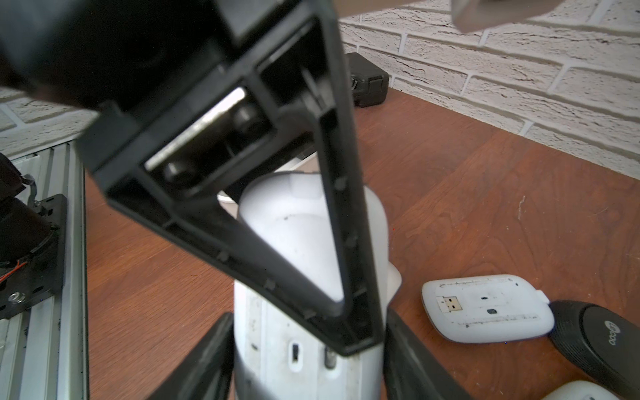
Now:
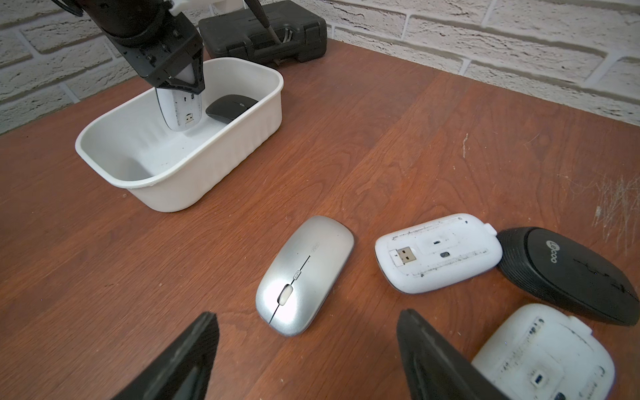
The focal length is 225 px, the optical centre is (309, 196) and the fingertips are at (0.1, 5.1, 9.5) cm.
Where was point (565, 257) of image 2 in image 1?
[625, 342]
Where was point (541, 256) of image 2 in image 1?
[598, 335]
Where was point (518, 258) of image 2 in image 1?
[571, 332]
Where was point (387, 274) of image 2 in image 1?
[432, 317]
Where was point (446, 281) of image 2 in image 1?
[491, 338]
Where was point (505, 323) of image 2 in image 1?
[551, 394]
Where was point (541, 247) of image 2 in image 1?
[598, 326]
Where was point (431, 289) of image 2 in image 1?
[475, 342]
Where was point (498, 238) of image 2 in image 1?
[551, 307]
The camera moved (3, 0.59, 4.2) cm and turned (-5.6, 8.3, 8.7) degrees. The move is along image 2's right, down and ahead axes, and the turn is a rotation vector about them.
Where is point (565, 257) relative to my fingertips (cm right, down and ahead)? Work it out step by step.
In image 1: (625, 342)
Lens distortion: small, but non-square pixels can throw off triangulation
Depth by eye ≈ 18.7 cm
Right of the camera ≈ 21.4 cm
Down from the camera ≈ 4.8 cm
From the fingertips = (right, down, depth) - fingertips = (21.4, 4.8, 18.7) - (0.1, 5.1, 9.5) = (21.3, -0.3, 9.2) cm
If I closed now, would that point be between the fingertips? no
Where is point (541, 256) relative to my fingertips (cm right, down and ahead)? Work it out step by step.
In image 1: (598, 335)
Lens distortion: small, but non-square pixels can throw off triangulation
Depth by eye ≈ 18.9 cm
Right of the camera ≈ 19.7 cm
Down from the camera ≈ 4.7 cm
From the fingertips = (right, down, depth) - fingertips = (19.7, 4.7, 18.9) - (0.1, 5.1, 9.5) = (19.6, -0.4, 9.4) cm
If I closed now, would that point be between the fingertips? no
